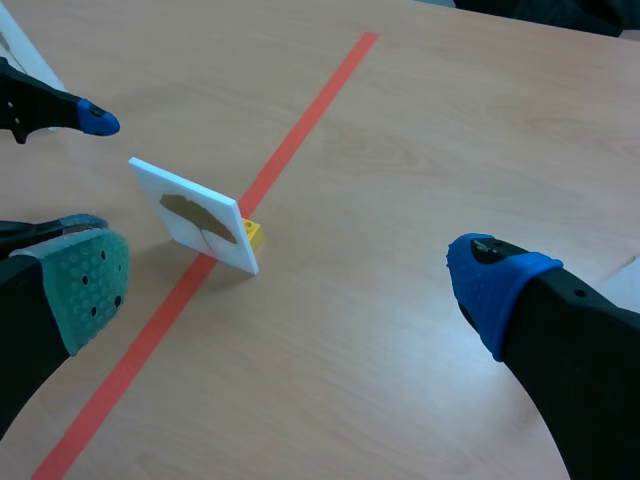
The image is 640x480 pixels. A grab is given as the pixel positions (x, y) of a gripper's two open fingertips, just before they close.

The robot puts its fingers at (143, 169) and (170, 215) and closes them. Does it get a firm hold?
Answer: No

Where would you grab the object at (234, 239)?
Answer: [[138, 217], [185, 171]]

